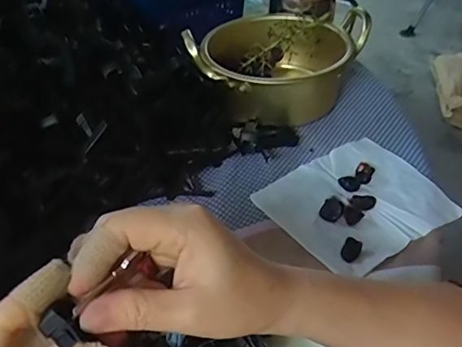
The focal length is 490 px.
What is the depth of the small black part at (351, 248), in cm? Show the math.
Endpoints: (356, 239), (345, 262)
Actual size ≈ 2.2 cm
Size in pixels = √((356 - 345)² + (262 - 239)²) = 25 px
Distance from the camera = focal length × actual size / size in pixels = 490 × 2.2 / 25 = 43.1 cm
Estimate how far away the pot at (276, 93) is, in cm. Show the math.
Endpoints: (184, 43), (371, 28)
Actual size ≈ 22.5 cm
Size in pixels = √((371 - 184)² + (43 - 28)²) = 188 px
Distance from the camera = focal length × actual size / size in pixels = 490 × 22.5 / 188 = 58.6 cm
